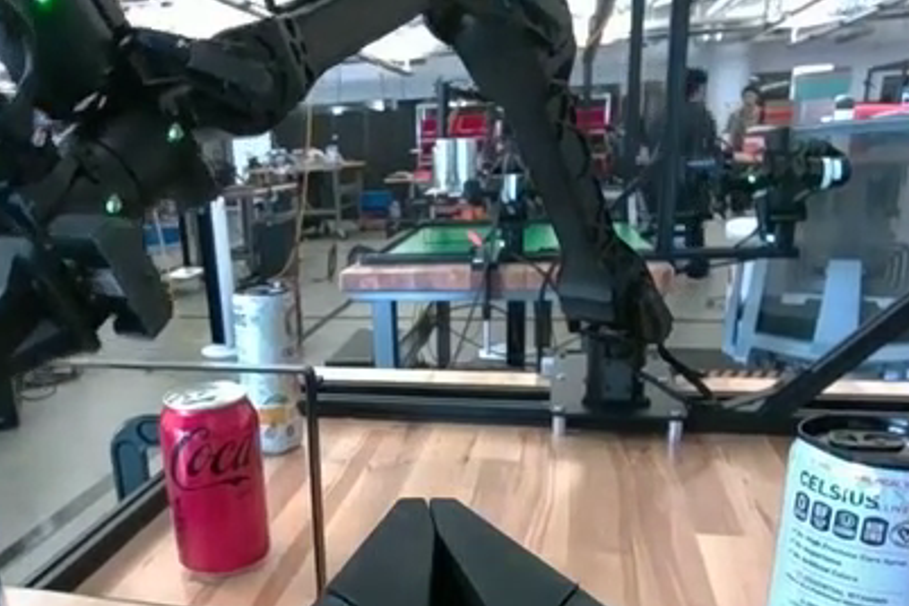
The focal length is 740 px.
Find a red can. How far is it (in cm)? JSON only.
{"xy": [211, 419], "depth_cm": 46.7}
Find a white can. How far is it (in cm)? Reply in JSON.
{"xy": [873, 500], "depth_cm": 25.6}
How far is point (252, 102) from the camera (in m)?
0.396
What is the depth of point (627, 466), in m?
0.638
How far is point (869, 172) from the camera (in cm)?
223.6
